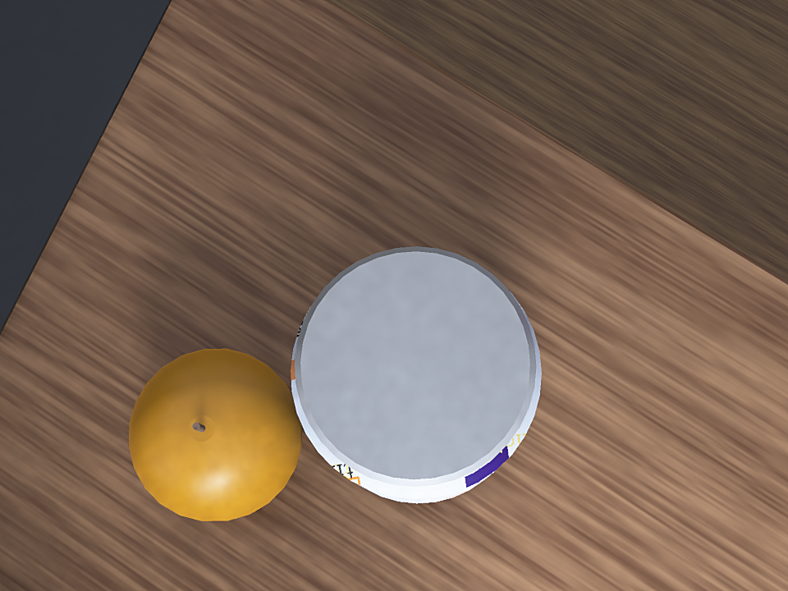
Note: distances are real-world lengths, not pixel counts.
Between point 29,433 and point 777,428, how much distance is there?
0.29 meters

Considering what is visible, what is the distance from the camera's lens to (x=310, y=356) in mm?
373

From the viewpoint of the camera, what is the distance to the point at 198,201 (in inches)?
19.56

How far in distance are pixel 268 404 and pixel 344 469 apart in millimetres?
57

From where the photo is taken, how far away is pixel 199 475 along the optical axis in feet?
1.39

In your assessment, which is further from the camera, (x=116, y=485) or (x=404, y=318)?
(x=116, y=485)

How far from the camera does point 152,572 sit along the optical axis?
47.1 cm

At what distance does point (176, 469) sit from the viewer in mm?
424

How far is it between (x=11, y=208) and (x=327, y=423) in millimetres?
197

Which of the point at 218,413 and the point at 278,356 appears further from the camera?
the point at 278,356

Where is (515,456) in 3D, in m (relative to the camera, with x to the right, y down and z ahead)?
(0.046, 0.061, 0.475)

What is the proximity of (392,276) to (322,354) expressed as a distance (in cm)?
3.2

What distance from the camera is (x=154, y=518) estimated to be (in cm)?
47.5

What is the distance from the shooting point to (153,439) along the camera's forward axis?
427 millimetres

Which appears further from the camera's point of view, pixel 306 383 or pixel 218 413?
pixel 218 413

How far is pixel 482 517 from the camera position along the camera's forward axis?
0.47 m

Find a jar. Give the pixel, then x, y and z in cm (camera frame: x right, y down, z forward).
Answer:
[415,373], at (0.6, 2.3, 37.1)

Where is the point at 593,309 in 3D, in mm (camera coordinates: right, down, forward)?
(77, 6, 484)
